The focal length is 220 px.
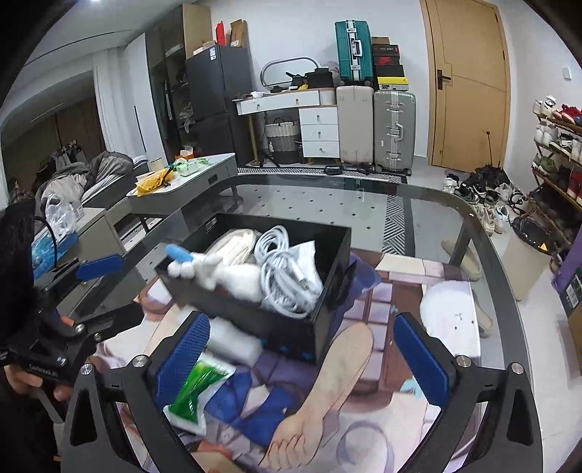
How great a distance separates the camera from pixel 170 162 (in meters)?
2.54

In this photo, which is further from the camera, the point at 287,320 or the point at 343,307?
the point at 343,307

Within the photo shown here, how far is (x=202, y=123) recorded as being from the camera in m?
2.02

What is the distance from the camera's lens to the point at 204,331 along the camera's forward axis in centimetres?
10.2

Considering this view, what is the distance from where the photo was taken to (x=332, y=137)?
5.809 feet

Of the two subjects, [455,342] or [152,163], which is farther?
[152,163]

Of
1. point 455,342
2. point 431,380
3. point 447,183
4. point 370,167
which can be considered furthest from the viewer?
point 370,167

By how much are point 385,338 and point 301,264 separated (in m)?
0.11

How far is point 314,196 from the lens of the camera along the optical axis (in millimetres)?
498

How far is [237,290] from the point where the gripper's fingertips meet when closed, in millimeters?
85

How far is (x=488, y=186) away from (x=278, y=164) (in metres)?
2.05

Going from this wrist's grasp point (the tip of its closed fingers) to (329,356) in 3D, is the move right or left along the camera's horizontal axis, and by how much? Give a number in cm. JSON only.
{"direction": "right", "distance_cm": 2.5}

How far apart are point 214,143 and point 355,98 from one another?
1.56m

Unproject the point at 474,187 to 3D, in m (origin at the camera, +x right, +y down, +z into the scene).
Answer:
(1.332, -0.501, 1.288)

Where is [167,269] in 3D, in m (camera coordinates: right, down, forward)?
(-0.143, 0.018, 0.206)

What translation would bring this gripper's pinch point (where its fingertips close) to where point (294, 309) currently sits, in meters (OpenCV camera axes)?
(-0.007, 0.008, 0.043)

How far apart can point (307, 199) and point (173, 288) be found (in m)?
0.36

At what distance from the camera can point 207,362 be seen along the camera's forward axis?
18.2cm

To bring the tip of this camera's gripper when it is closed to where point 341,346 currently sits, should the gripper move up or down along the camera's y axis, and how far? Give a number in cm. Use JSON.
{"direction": "down", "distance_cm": 5.4}

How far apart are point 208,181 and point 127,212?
3.167 feet

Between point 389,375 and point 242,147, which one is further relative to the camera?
point 242,147

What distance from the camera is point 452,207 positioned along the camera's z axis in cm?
41.7

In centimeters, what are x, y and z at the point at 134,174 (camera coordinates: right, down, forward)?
(-138.9, -64.7, 138.0)

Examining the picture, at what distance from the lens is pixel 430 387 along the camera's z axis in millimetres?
65

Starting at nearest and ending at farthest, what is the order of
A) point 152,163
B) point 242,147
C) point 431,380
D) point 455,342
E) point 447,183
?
point 431,380 < point 455,342 < point 152,163 < point 447,183 < point 242,147

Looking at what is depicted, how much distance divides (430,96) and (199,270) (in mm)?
2435

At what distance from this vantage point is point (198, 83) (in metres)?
1.69
